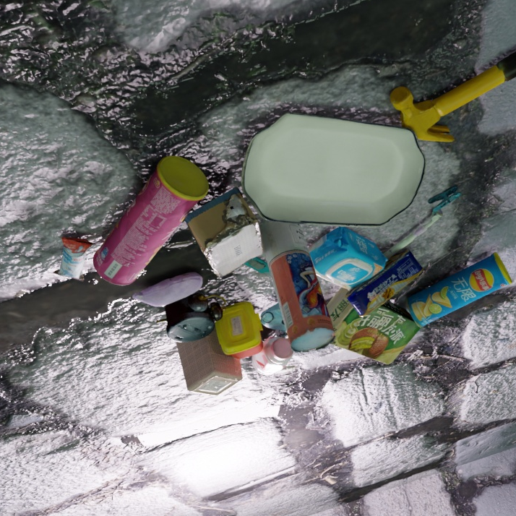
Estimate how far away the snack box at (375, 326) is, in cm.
134.6
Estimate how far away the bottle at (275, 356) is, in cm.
129.5
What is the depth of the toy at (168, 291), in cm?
109.2
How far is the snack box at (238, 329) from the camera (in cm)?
122.7
